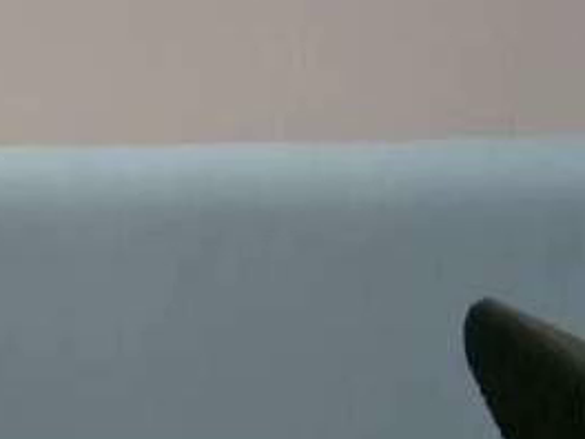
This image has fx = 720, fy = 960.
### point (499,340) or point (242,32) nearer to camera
point (499,340)

